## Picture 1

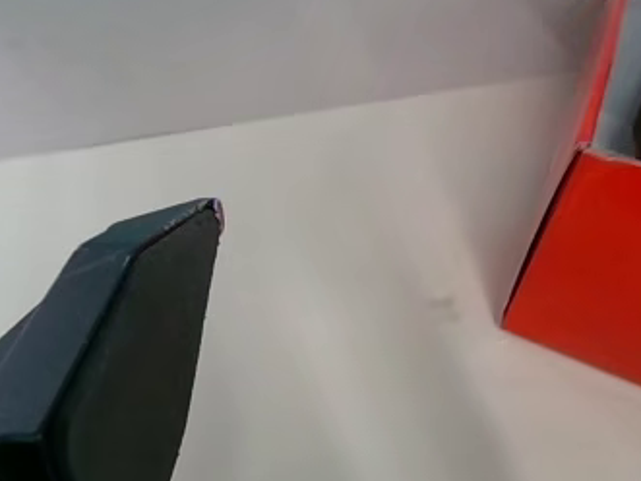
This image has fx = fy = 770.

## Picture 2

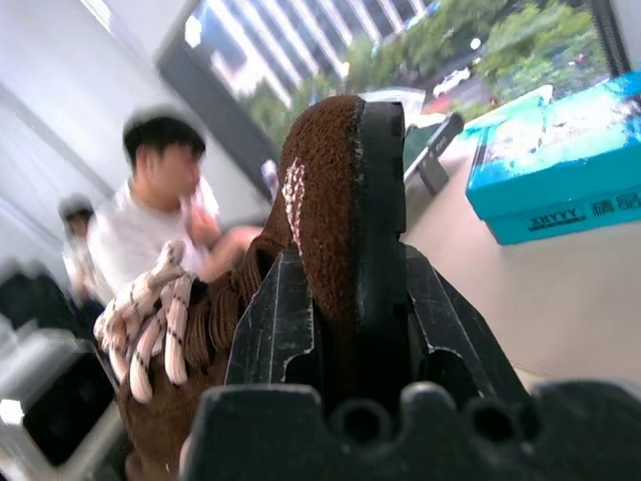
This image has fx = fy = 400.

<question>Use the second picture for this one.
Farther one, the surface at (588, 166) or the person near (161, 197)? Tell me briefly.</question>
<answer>Looks like the person near (161, 197).</answer>
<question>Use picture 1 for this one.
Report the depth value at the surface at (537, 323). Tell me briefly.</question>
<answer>Roughly 9.4 inches from the viewpoint.</answer>
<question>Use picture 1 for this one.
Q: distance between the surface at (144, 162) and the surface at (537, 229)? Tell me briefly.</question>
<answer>roughly 5.8 inches</answer>
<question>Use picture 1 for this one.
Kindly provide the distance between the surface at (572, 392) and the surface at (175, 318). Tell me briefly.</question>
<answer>Roughly 7.2 inches in a straight line.</answer>
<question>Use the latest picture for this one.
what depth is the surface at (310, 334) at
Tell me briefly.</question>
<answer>Roughly 2.4 inches from the viewpoint.</answer>
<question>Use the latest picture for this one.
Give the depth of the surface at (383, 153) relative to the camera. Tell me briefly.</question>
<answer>That's 2.8 inches.</answer>
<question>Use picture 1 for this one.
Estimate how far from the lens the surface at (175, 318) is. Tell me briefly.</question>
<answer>Close to 3.5 inches.</answer>
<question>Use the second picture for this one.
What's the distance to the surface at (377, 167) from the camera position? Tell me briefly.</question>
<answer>It's 2.8 inches away.</answer>
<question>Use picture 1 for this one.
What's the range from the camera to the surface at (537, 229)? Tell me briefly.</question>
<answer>Depth: 8.8 inches.</answer>
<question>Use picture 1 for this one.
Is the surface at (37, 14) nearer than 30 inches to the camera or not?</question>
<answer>Yes.</answer>
